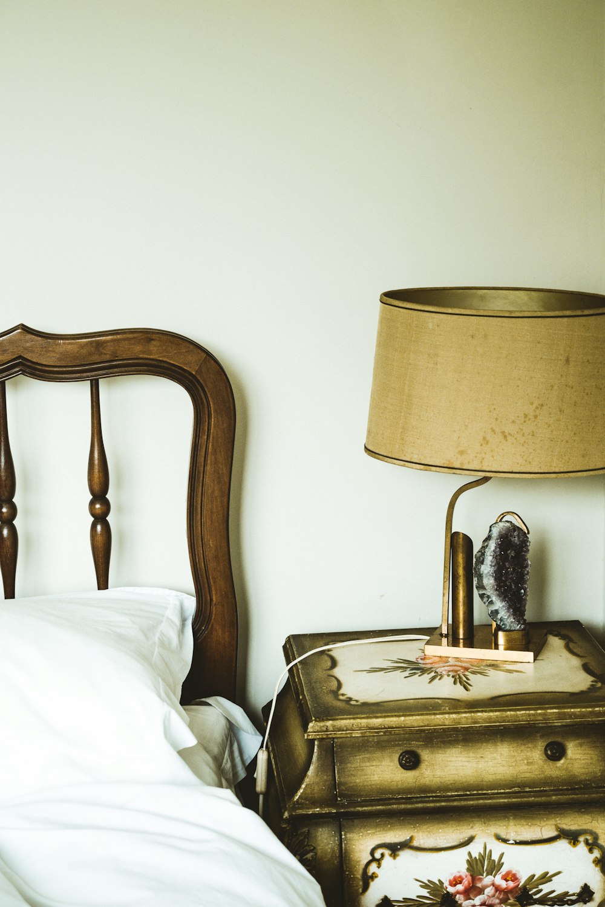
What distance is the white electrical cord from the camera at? 1.76 m
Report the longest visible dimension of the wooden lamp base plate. 0.16 m
